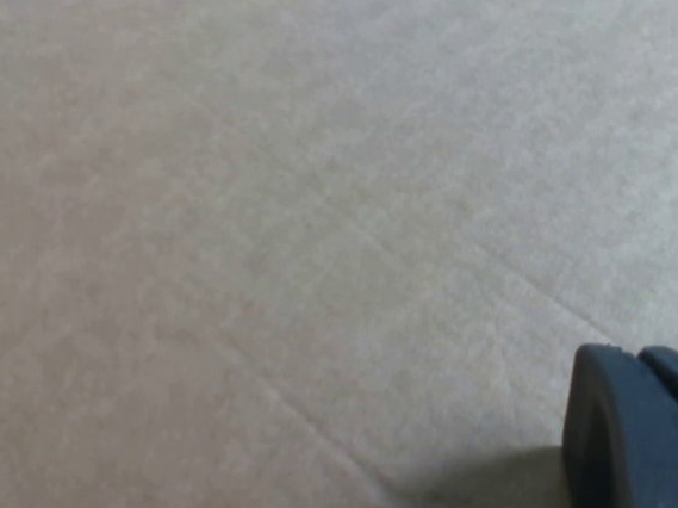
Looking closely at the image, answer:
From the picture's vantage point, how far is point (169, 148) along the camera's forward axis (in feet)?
0.54

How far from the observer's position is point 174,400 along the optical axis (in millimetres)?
118

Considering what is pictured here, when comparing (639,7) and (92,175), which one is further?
(639,7)

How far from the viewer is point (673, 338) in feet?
0.44

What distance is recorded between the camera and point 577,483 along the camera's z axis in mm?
108

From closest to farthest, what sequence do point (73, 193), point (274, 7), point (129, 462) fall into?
point (129, 462) → point (73, 193) → point (274, 7)

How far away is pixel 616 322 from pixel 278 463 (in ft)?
0.22

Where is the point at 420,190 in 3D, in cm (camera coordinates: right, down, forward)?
(1.8, -1.4, 15.9)

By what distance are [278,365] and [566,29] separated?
14.8cm

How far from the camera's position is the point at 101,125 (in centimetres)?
16.8

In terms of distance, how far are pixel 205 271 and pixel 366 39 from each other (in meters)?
0.10

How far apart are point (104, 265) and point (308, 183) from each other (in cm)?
4.6

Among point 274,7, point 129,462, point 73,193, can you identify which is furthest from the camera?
point 274,7

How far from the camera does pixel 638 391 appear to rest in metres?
0.09

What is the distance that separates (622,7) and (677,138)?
0.231 feet

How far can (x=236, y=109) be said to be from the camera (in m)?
0.17

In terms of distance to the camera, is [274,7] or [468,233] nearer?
[468,233]

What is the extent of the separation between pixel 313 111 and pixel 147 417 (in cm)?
9.0

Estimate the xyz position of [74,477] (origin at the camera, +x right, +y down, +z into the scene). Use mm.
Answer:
(-39, 33, 108)

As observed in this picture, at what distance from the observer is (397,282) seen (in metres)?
0.14

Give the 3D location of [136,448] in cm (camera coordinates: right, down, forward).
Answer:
(-3.1, 3.0, 11.2)

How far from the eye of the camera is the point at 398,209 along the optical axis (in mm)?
154
